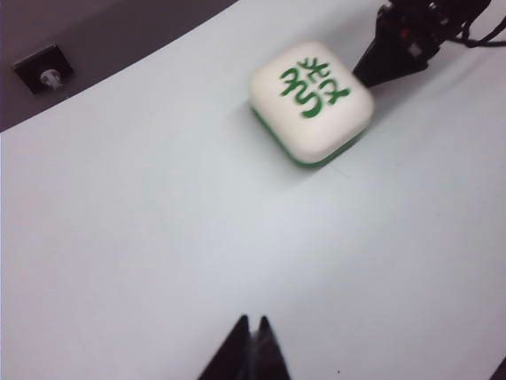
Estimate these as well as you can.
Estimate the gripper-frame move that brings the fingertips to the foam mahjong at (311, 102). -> Right by 2.4 cm, down by 3.8 cm, forward by 26.8 cm
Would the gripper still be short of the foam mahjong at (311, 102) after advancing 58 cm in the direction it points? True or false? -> False
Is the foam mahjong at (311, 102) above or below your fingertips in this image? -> Above
